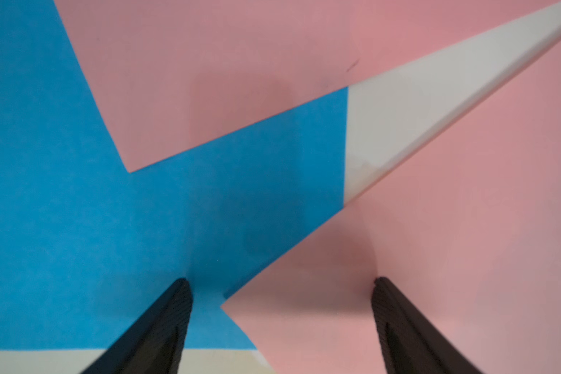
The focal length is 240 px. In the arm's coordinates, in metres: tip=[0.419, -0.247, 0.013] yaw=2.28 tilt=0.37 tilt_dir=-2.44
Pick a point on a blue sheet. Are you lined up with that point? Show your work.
Blue sheet: pixel (72, 238)
Going straight down, the gripper lands at: (285, 282)
Offset right in the image ≈ -0.085 m
Offset up in the image ≈ 0.019 m
Image right, in the arm's axes = (cos(yaw), sin(yaw)) = (cos(2.28), sin(2.28)) = (-0.651, 0.759)
Image up, in the arm's axes = (-sin(yaw), cos(yaw)) = (-0.759, -0.651)
Move = offset right × image right + offset up × image up = -0.085 × (-0.651, 0.759) + 0.019 × (-0.759, -0.651) = (0.041, -0.077) m
Target = tip + move = (0.419, -0.247) + (0.041, -0.077) = (0.460, -0.324) m
Length of the move = √(0.041² + (-0.077)²) = 0.087 m
Lined up (within 0.02 m)? 0.087 ≥ 0.02, so no
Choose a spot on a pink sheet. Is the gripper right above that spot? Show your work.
Pink sheet: pixel (211, 36)
Going straight down, the gripper lands at: (285, 282)
Offset right in the image ≈ -0.026 m
Offset up in the image ≈ 0.091 m
Image right, in the arm's axes = (cos(yaw), sin(yaw)) = (cos(2.28), sin(2.28)) = (-0.651, 0.759)
Image up, in the arm's axes = (-sin(yaw), cos(yaw)) = (-0.759, -0.651)
Move = offset right × image right + offset up × image up = -0.026 × (-0.651, 0.759) + 0.091 × (-0.759, -0.651) = (-0.052, -0.079) m
Target = tip + move = (0.419, -0.247) + (-0.052, -0.079) = (0.367, -0.326) m
Length of the move = √((-0.052)² + (-0.079)²) = 0.095 m
Lined up (within 0.02 m)? 0.095 ≥ 0.02, so no
